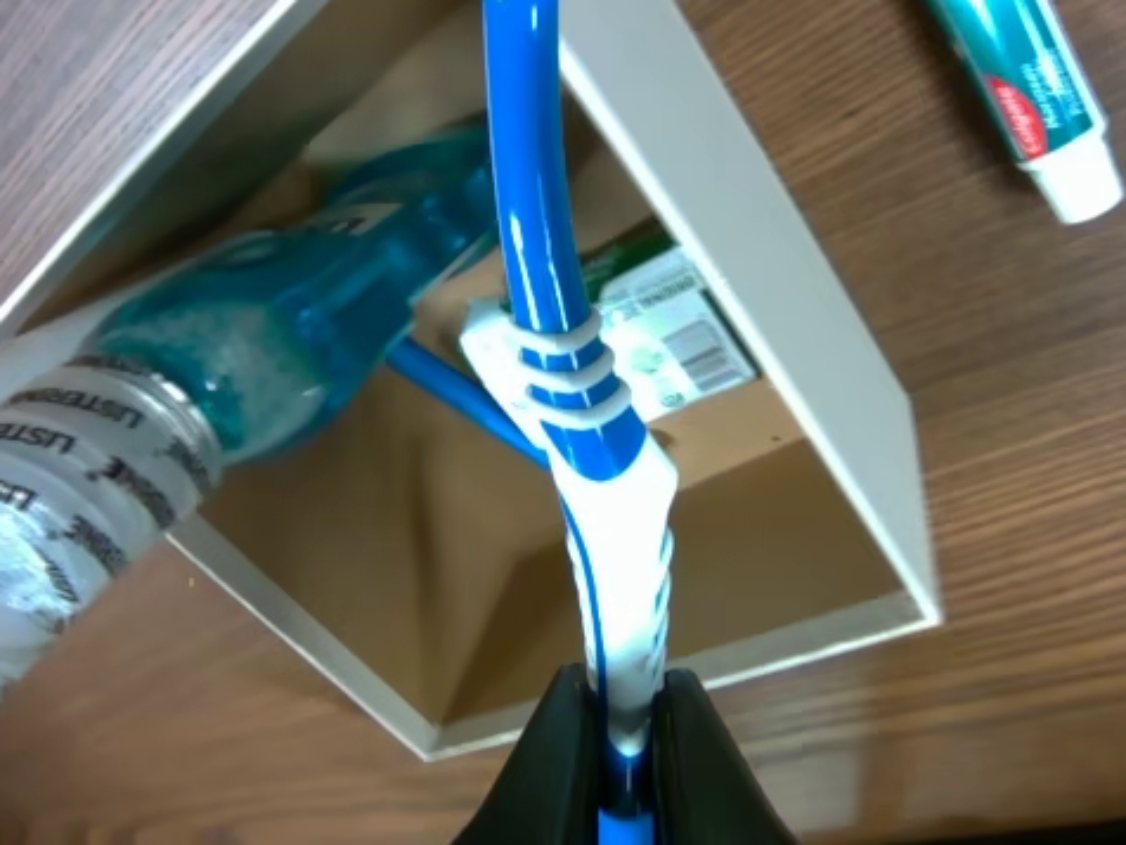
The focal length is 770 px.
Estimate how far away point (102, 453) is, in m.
0.120
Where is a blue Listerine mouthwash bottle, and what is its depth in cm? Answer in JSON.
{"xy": [228, 360], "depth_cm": 13.7}
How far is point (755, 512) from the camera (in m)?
0.266
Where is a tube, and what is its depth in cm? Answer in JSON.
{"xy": [1006, 29], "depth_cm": 18.4}
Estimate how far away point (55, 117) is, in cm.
27.1
